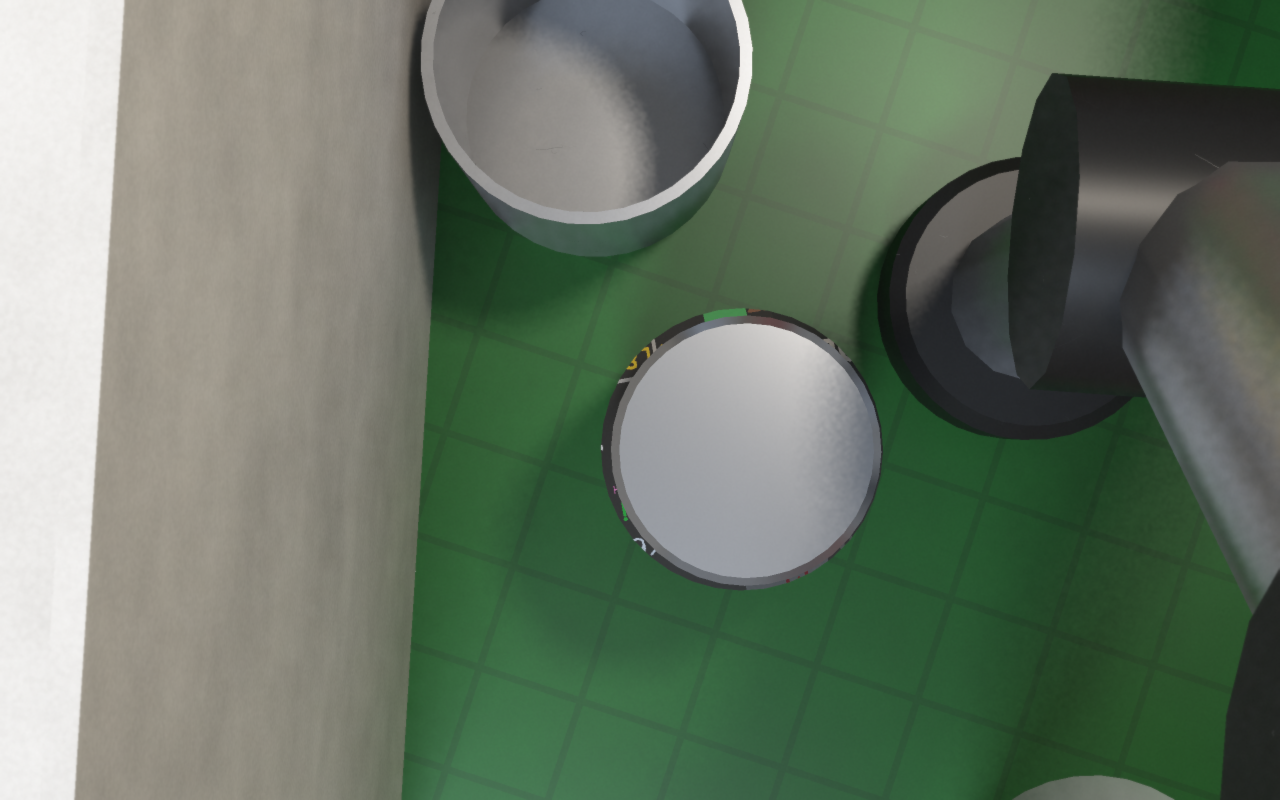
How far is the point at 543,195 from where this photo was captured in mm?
541

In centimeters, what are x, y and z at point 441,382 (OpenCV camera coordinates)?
(-5.8, -0.5, 54.4)

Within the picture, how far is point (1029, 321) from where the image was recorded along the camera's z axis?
356mm

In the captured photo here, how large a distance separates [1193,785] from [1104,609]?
5.8 centimetres

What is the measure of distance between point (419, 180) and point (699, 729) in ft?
0.59

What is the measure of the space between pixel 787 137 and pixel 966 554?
0.13 m

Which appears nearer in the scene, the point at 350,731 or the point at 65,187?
the point at 65,187

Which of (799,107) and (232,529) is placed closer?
(232,529)

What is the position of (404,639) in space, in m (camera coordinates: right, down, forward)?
(-0.067, 0.068, 0.528)

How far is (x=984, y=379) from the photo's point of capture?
1.671 feet

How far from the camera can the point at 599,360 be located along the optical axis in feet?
1.79

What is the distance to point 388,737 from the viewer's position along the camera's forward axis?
50.5cm

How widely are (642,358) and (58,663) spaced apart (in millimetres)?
254

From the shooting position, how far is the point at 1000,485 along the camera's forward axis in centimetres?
54.4

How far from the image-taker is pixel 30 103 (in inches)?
8.54

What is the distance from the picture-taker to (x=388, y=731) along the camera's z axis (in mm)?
504
